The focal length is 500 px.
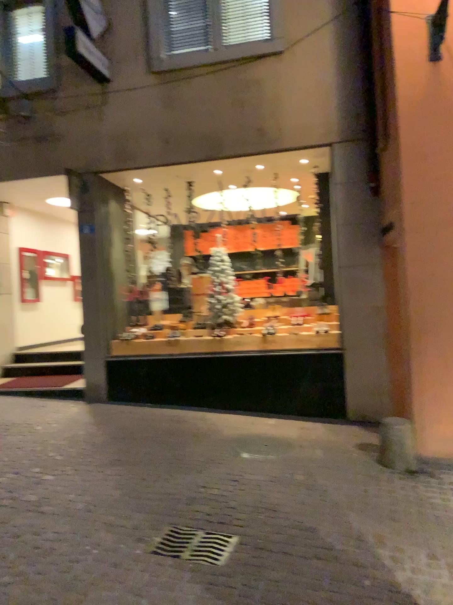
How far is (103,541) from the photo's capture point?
3107 millimetres

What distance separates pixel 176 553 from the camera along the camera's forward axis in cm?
299

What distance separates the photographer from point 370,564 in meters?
2.93

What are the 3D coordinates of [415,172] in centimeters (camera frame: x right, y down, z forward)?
(182, -118, 482)

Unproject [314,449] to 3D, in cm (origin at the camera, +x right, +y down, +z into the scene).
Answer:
(86, 150, 491)

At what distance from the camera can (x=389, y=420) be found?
472 centimetres

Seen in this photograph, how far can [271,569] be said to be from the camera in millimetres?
2824

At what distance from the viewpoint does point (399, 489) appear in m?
4.04

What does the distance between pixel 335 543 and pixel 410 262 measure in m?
2.78

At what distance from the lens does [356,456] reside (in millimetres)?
4746

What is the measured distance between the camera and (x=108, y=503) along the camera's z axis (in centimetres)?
363

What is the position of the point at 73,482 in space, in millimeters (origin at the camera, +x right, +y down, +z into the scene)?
(-1209, 1476, 3980)

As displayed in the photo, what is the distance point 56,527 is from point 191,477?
47.3 inches

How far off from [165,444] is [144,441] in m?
0.22

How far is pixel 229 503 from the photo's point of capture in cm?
368
